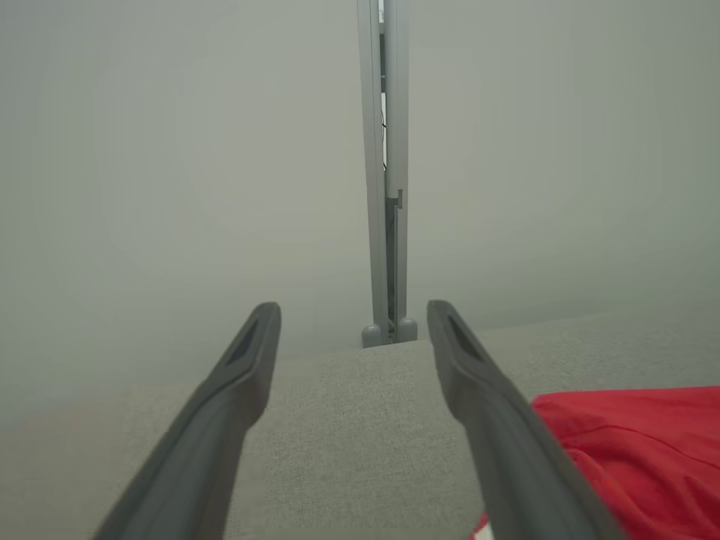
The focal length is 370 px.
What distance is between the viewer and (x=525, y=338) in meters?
0.442

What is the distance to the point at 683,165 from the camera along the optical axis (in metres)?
0.690

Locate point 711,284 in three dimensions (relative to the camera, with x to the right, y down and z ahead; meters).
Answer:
(0.792, 0.034, 0.815)

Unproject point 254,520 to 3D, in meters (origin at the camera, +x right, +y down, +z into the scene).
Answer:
(-0.070, 0.166, 0.247)

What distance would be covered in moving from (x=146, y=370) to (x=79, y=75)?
50.0cm

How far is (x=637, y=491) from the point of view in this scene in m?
0.197

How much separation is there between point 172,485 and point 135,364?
29.43 inches

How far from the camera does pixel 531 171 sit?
2.163 ft

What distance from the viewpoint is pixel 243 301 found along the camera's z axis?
66.6 cm

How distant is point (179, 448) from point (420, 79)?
2.045 ft

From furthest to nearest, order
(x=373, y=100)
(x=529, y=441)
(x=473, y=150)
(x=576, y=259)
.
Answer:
(x=576, y=259) > (x=473, y=150) > (x=373, y=100) > (x=529, y=441)

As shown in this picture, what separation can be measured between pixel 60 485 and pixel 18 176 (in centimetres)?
47.4

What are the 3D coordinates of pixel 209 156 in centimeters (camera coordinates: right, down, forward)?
(-23.1, -17.4, 56.2)

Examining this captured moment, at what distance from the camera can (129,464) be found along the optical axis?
11.86 inches

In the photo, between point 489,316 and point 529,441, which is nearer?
point 529,441

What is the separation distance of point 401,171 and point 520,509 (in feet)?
2.004

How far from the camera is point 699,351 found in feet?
1.274

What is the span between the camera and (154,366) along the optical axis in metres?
0.689

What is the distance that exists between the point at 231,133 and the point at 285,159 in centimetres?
8.8

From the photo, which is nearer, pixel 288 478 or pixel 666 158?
pixel 288 478

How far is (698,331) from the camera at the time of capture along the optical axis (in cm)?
42.9

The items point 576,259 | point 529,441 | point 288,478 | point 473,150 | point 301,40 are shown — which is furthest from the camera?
point 576,259
